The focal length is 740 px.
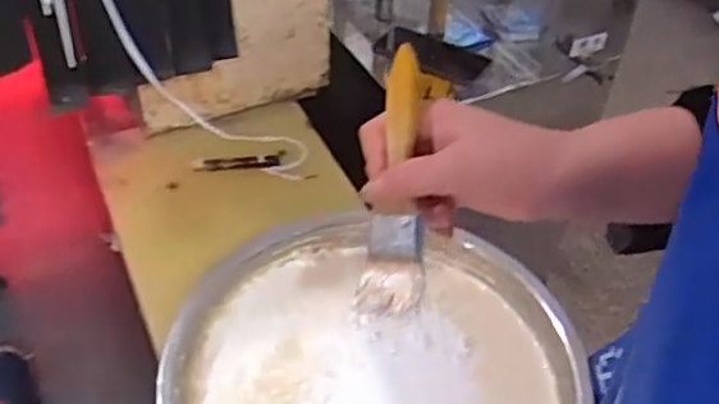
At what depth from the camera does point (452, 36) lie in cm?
120.0

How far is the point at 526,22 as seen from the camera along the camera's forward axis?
1209mm

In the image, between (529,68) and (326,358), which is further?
(529,68)

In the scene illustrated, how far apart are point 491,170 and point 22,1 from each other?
0.591m

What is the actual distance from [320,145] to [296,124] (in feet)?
0.258

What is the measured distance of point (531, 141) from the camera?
1.403 ft

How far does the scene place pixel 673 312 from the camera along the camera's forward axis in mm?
208

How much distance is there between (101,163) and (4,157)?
12.1 centimetres

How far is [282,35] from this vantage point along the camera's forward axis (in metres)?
0.937

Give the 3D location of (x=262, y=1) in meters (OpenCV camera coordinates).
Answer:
(-0.117, -0.242, 0.897)

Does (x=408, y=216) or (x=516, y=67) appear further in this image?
(x=516, y=67)

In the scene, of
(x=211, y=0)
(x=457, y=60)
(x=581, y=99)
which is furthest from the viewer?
(x=581, y=99)

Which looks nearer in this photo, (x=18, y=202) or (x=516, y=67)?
(x=18, y=202)

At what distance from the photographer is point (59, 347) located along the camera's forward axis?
2.533 feet

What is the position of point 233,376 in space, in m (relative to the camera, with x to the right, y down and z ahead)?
(-0.105, 0.146, 0.622)

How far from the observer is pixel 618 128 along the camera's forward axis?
433 mm

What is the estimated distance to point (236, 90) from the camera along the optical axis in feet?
3.110

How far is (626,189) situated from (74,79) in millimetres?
627

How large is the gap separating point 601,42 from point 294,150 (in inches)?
21.20

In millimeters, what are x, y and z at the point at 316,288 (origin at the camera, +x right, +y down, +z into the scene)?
(-41, 82, 703)

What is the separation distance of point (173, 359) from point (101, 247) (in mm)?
298

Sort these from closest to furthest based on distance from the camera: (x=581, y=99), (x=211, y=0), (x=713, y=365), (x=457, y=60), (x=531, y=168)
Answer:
1. (x=713, y=365)
2. (x=531, y=168)
3. (x=211, y=0)
4. (x=457, y=60)
5. (x=581, y=99)

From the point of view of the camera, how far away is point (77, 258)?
0.839 meters
